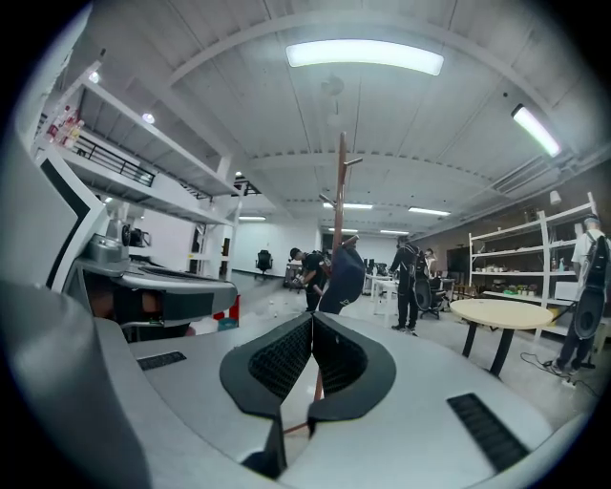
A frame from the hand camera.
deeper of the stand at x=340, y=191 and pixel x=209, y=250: pixel x=209, y=250
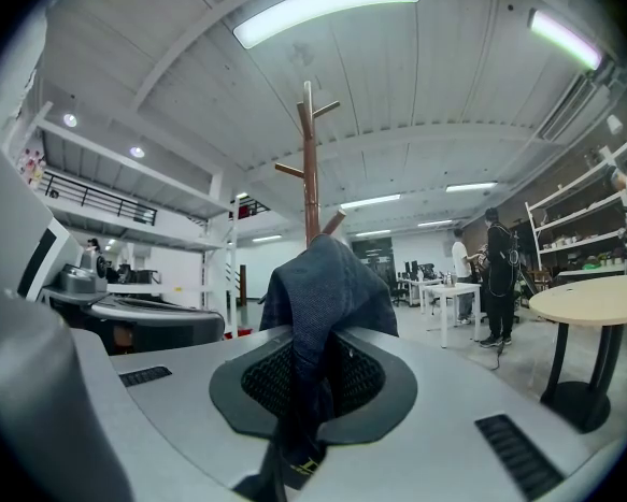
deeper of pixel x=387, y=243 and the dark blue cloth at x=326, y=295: pixel x=387, y=243
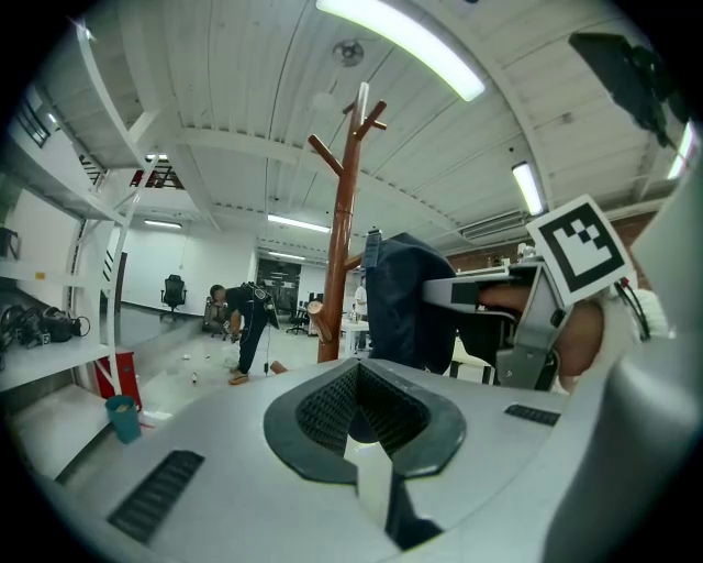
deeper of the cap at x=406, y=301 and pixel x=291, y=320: pixel x=291, y=320
